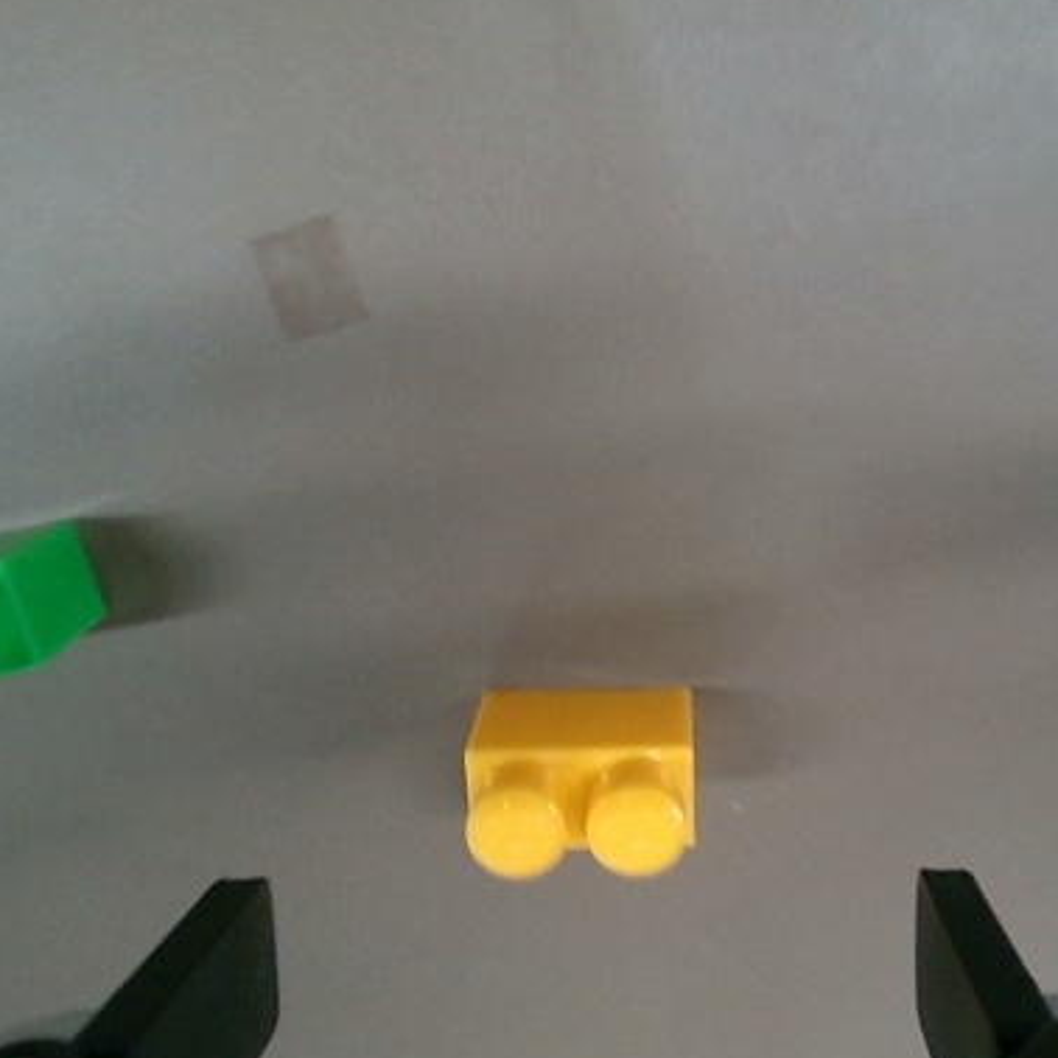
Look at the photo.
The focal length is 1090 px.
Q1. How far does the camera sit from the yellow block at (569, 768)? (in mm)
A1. 297

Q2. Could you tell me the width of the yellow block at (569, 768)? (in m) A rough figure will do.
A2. 0.06

